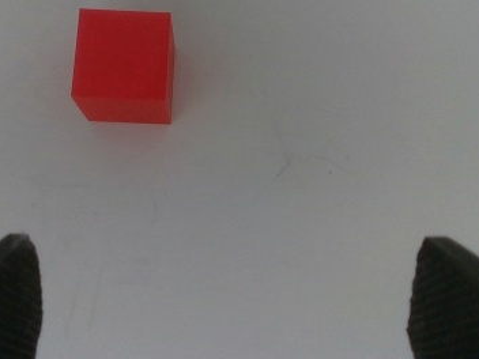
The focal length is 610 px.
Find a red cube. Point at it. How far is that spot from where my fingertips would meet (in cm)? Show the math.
Where the fingertips would meet: pixel (223, 283), depth ≈ 11.9 cm
Red cube: pixel (123, 59), depth ≈ 32.4 cm
Forward = object depth − fingertip depth = 32.4 − 11.9 = 20.5 cm
Right of the fingertips ≈ -4.0 cm
Down from the fingertips ≈ -6.3 cm
Total distance = √(forward² + right² + down²) = √(20.5² + (-4.0)² + (-6.3)²) = 21.8 cm
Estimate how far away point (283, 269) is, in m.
0.342
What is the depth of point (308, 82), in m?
0.375
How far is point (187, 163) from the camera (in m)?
0.361
